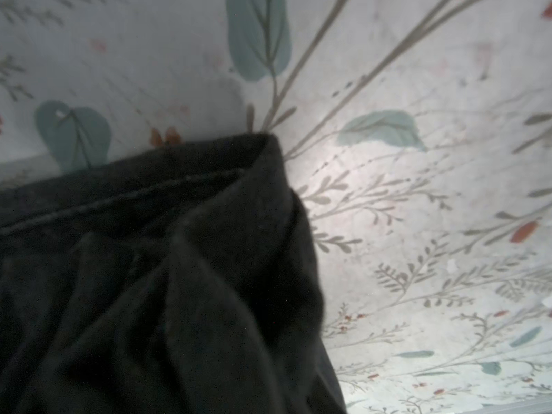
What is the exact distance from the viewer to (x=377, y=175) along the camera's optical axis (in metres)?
0.082

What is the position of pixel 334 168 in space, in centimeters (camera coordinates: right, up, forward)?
(1.8, 1.2, 7.8)

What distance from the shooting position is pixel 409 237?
0.101m

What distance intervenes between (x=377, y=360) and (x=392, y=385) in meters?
0.048

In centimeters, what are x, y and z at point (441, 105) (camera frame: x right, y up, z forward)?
(4.7, 2.7, 7.2)

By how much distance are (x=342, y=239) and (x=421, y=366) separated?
14.0cm

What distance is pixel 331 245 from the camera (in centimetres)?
9.8

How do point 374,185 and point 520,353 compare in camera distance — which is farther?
point 520,353

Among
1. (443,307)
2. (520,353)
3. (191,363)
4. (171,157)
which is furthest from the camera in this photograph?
(520,353)

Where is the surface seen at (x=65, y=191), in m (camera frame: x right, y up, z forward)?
(-0.069, 0.005, 0.068)

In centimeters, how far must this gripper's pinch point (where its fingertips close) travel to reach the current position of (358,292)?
5.6

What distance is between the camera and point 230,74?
2.34 inches

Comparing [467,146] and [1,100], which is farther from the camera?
[467,146]

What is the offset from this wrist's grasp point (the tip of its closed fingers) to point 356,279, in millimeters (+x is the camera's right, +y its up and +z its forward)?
(47, 19, 17)

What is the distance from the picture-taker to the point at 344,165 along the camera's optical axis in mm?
78

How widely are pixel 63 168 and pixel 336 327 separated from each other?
143mm

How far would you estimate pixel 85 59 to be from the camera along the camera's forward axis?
0.052m

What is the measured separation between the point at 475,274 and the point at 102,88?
0.162 meters

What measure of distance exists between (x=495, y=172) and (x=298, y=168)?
2.63 inches

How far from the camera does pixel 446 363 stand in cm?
17.5

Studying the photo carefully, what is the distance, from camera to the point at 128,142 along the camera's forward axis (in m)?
0.064

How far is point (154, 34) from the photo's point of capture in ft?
0.171

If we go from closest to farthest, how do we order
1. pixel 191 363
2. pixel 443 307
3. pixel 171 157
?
pixel 191 363 < pixel 171 157 < pixel 443 307

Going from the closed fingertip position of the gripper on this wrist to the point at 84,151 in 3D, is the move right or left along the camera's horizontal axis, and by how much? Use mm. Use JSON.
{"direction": "left", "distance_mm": 47}

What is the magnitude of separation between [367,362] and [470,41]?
0.556ft

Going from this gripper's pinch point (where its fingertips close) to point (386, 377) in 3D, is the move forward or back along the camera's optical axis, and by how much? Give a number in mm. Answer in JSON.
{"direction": "forward", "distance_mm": 86}

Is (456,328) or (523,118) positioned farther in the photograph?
(456,328)
